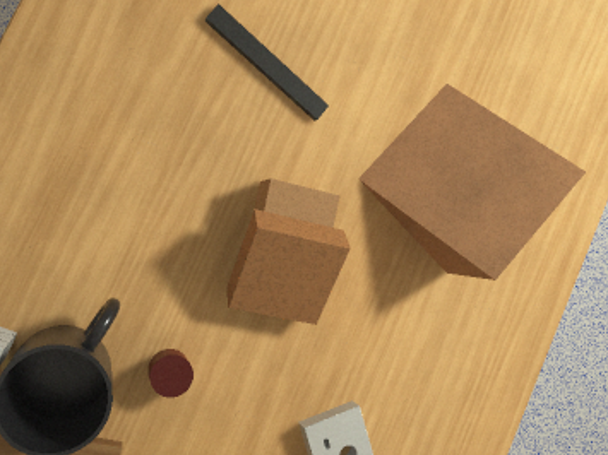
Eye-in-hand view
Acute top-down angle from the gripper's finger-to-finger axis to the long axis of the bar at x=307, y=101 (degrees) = 38
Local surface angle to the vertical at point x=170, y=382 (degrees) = 90
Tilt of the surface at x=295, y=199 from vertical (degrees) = 90
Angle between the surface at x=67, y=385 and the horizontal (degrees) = 0
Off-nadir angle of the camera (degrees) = 17
